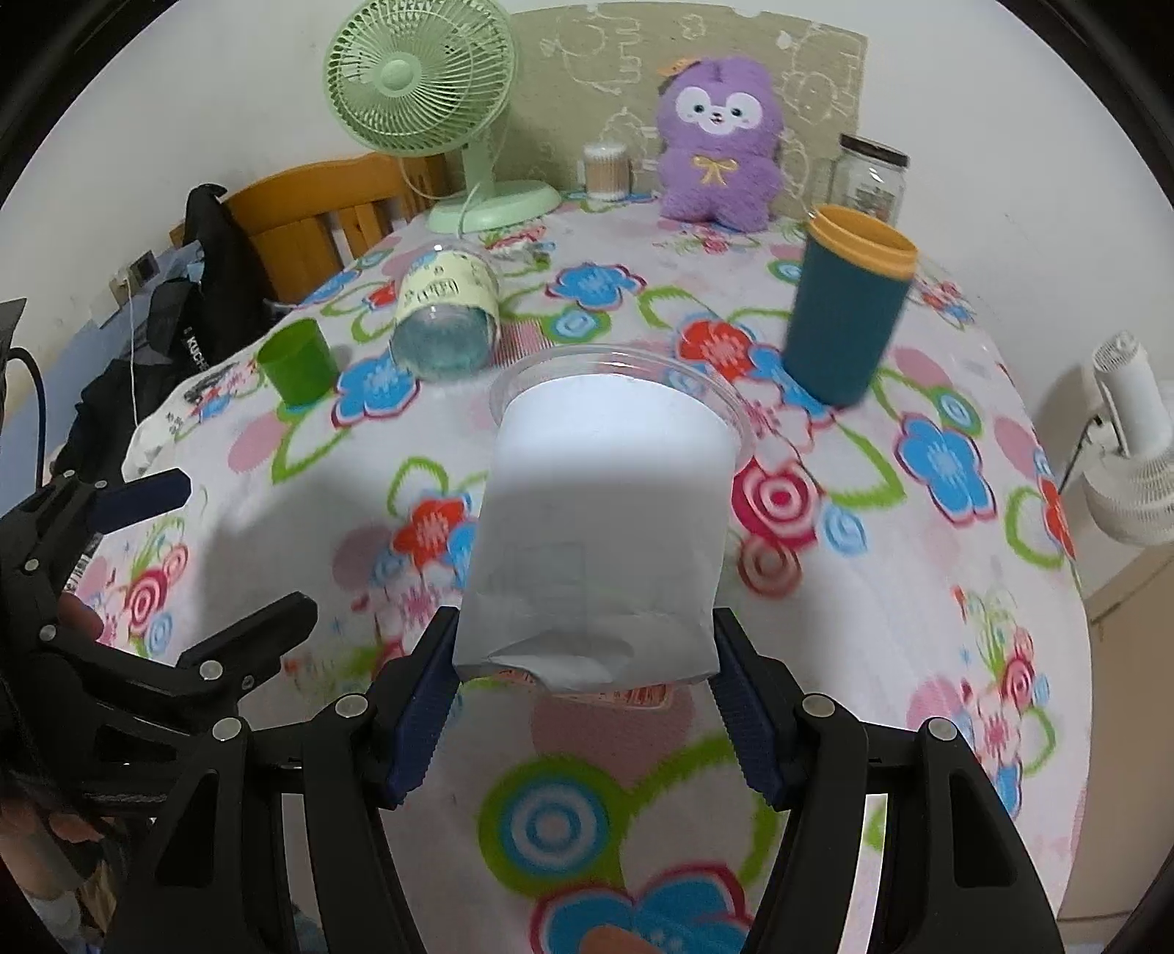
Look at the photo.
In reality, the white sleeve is 2.4 inches wide.
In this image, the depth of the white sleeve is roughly 3.8 inches.
